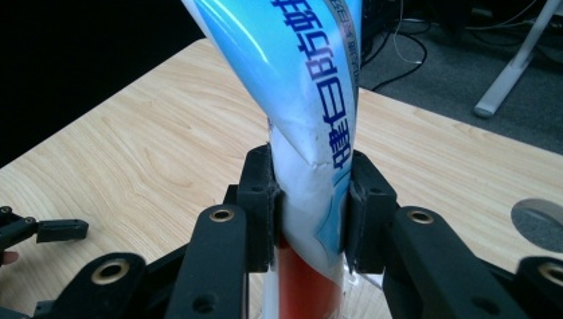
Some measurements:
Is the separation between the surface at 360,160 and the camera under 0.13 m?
yep
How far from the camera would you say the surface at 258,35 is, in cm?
6.6 cm
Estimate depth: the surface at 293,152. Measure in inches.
3.0 in
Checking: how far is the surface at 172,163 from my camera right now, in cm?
34.7 cm
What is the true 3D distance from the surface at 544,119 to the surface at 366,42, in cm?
82.2 cm
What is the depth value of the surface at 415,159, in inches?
11.9 in
